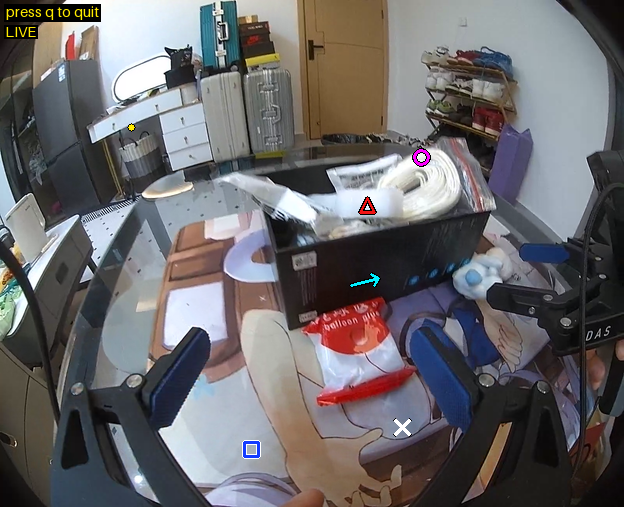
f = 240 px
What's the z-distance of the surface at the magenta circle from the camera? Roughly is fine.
Roughly 7 inches.

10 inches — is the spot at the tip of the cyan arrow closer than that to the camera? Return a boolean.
True

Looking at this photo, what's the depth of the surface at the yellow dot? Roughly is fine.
Roughly 57 inches.

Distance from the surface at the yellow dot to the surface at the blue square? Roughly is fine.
Roughly 96 inches.

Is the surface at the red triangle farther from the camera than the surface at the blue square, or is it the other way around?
The surface at the red triangle.

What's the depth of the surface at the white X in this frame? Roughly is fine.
Roughly 4 inches.

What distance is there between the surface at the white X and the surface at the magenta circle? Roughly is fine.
Roughly 8 inches.

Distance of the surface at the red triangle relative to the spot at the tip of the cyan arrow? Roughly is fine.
Roughly 2 inches.

